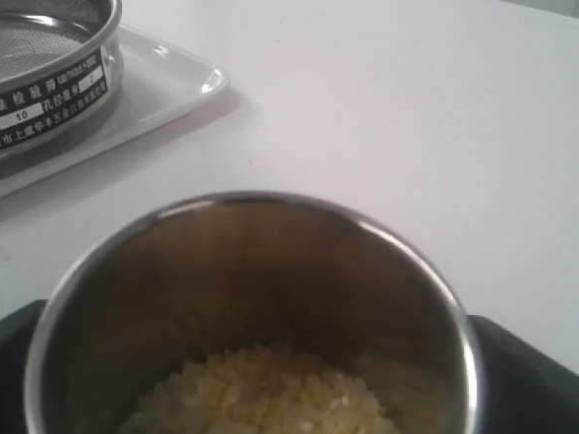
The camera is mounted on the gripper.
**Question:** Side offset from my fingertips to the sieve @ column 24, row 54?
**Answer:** 16.1 centimeters to the left

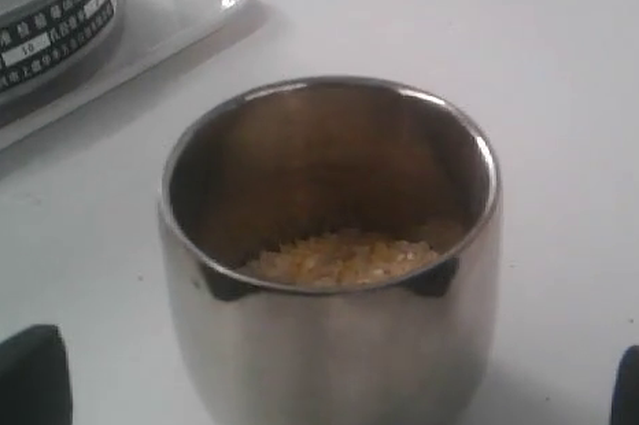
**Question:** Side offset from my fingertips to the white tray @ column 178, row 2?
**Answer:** 8.8 centimeters to the left

